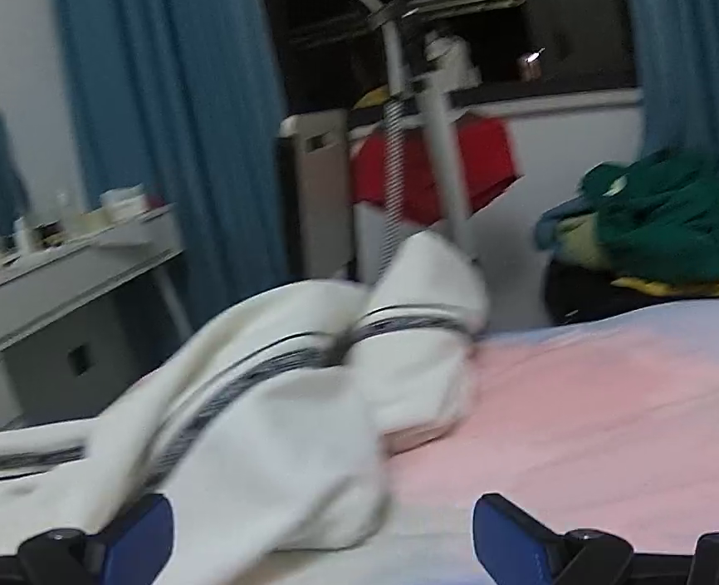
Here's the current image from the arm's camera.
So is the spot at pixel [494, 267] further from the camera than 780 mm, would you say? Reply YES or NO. YES
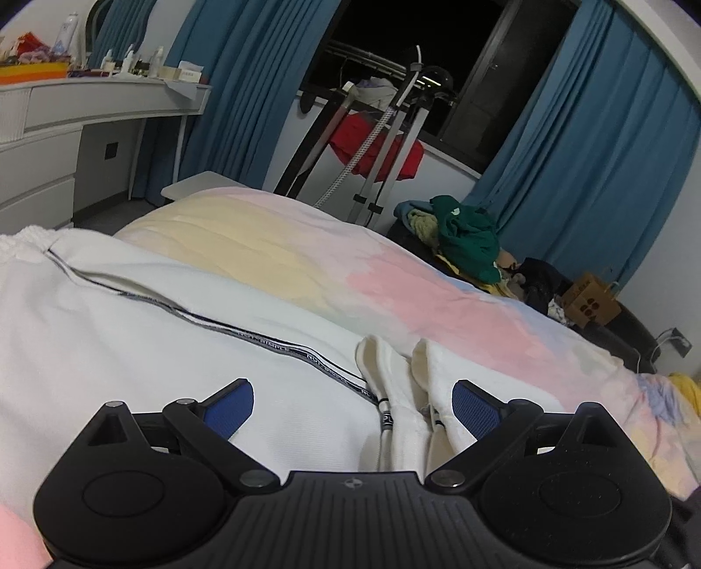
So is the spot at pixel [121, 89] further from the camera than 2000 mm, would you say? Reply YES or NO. NO
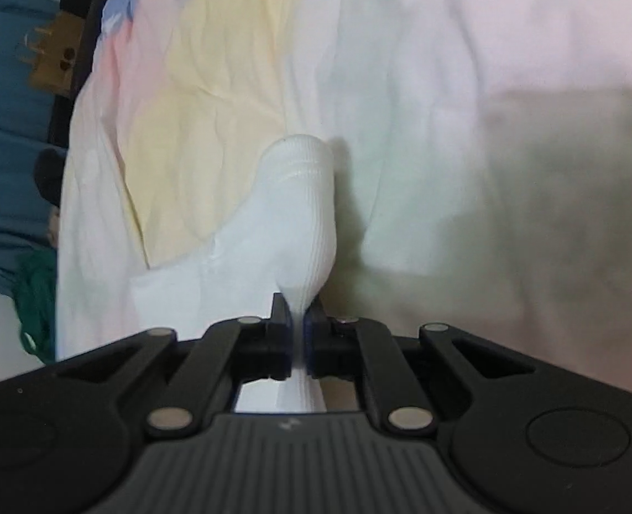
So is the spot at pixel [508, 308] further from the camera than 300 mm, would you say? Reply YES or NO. NO
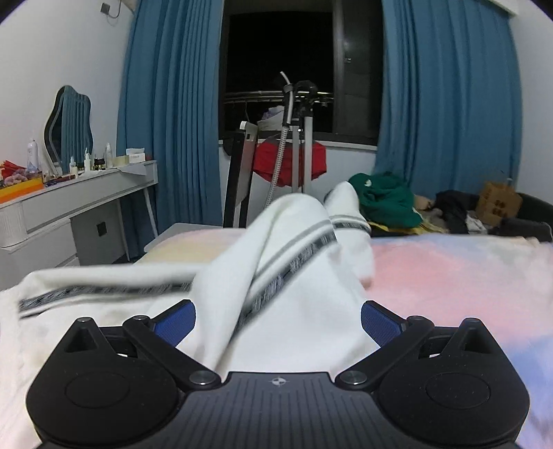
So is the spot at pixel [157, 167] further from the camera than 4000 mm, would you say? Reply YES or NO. NO
